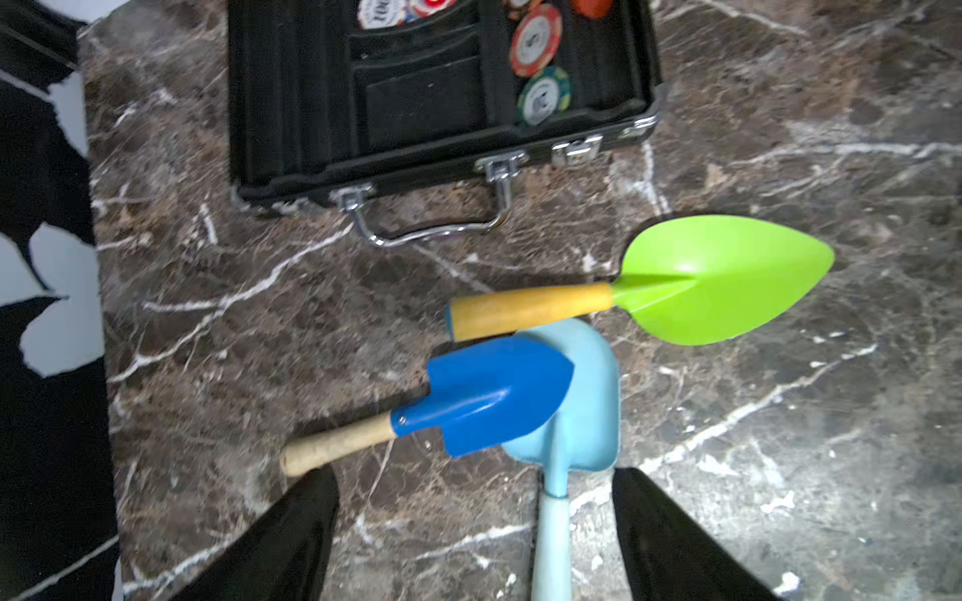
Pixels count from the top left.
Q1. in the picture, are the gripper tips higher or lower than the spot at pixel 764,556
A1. Higher

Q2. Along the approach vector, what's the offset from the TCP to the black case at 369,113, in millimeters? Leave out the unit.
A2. 227

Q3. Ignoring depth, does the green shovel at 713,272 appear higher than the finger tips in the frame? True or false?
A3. True

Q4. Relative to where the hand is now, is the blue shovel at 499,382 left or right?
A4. right

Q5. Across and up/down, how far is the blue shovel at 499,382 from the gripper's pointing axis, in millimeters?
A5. right 17, down 57

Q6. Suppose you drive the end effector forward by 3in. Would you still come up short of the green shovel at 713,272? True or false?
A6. True

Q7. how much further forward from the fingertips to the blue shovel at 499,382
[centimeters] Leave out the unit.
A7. 10.4

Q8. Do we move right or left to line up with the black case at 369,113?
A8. left

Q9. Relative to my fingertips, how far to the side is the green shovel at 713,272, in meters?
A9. right 0.147

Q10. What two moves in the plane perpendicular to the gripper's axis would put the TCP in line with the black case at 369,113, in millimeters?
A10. left 79, up 85

